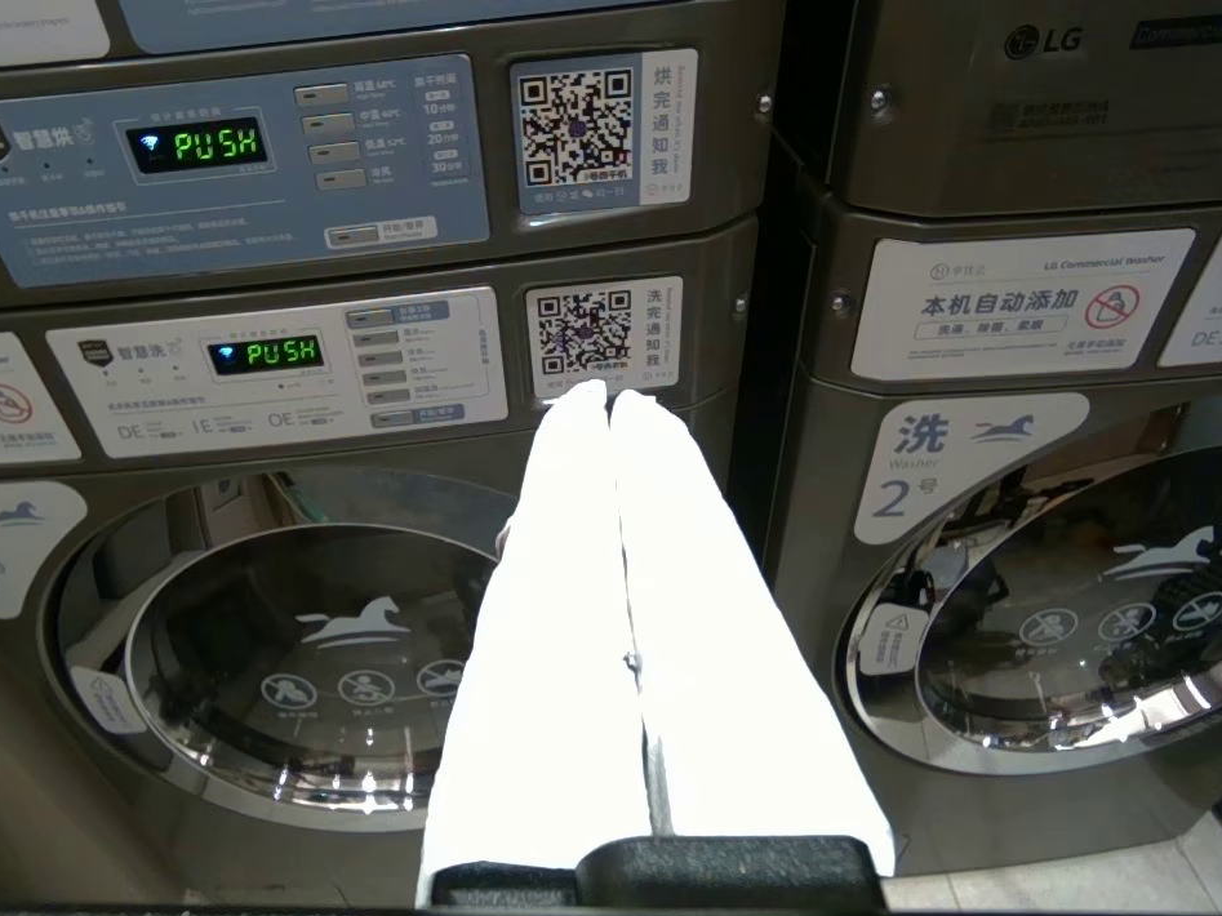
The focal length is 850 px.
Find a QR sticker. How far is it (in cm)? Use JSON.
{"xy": [573, 101], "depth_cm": 46.0}
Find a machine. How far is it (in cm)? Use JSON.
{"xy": [1054, 537], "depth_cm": 73.4}
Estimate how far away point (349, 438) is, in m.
0.598
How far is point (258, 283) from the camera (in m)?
0.511
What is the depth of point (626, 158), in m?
0.485
